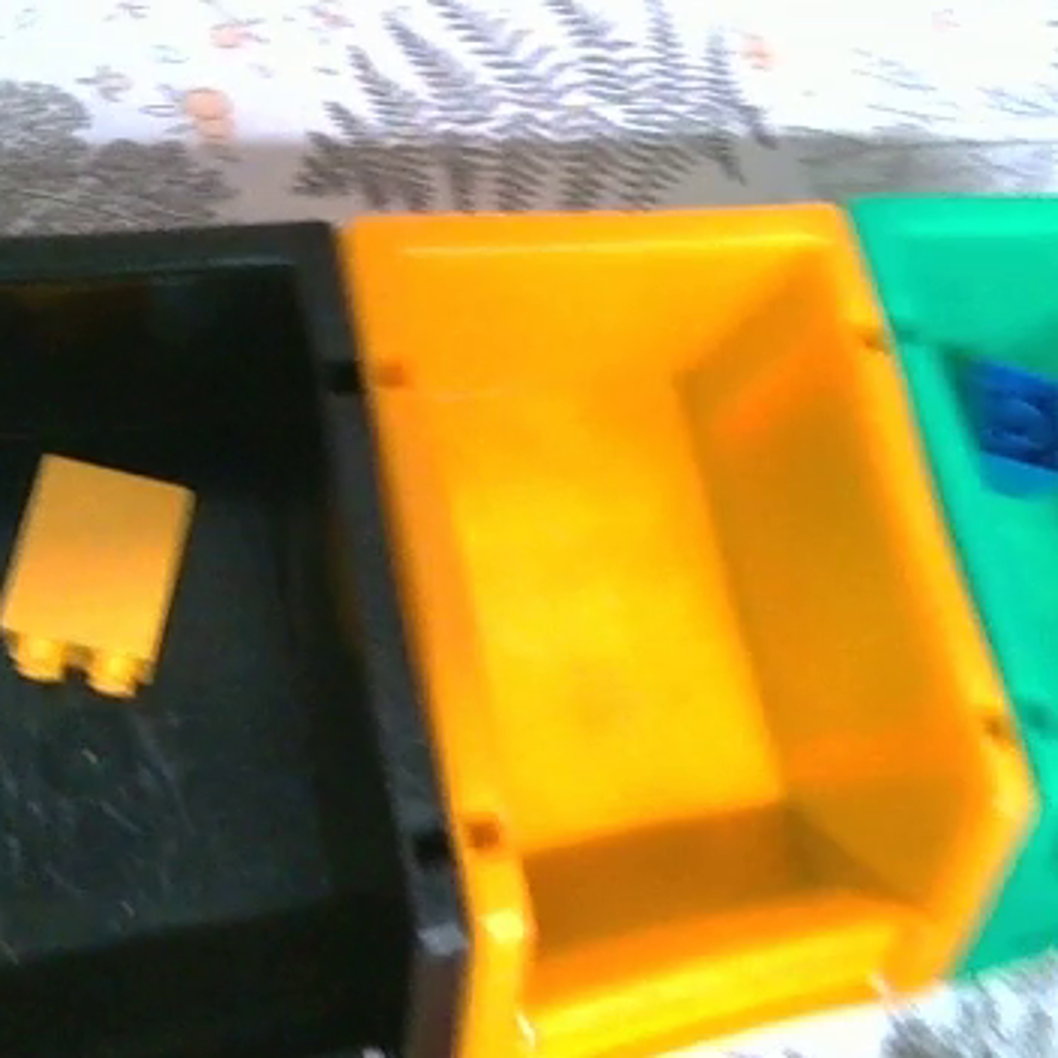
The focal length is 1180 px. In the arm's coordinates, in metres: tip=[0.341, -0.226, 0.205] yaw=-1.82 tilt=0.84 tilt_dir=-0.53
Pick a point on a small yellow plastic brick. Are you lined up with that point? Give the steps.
Small yellow plastic brick: pixel (100, 539)
Going straight down, the gripper lands at: (242, 949)
Error right in the image ≈ -0.037 m
Error up in the image ≈ 0.082 m
Image right, in the arm's axes = (cos(yaw), sin(yaw)) = (cos(-1.82), sin(-1.82)) = (-0.247, -0.969)
Image up, in the arm's axes = (-sin(yaw), cos(yaw)) = (0.969, -0.247)
Move = error right × image right + error up × image up = -0.037 × (-0.247, -0.969) + 0.082 × (0.969, -0.247) = (0.089, 0.016) m
Goal = tip + move = (0.341, -0.226) + (0.089, 0.016) = (0.430, -0.210) m
Distance to move = √(0.089² + 0.016²) = 0.090 m
Lined up (within 0.02 m)? 0.090 ≥ 0.02, so no
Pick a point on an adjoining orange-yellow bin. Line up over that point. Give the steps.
Adjoining orange-yellow bin: pixel (740, 791)
Going straight down, the gripper lands at: (242, 949)
Error right in the image ≈ 0.126 m
Error up in the image ≈ 0.037 m
Image right, in the arm's axes = (cos(yaw), sin(yaw)) = (cos(-1.82), sin(-1.82)) = (-0.247, -0.969)
Image up, in the arm's axes = (-sin(yaw), cos(yaw)) = (0.969, -0.247)
Move = error right × image right + error up × image up = 0.126 × (-0.247, -0.969) + 0.037 × (0.969, -0.247) = (0.005, -0.131) m
Goal = tip + move = (0.341, -0.226) + (0.005, -0.131) = (0.346, -0.357) m
Distance to move = √(0.005² + (-0.131)²) = 0.131 m
Lined up before moving (within 0.02 m)? 0.131 ≥ 0.02, so no
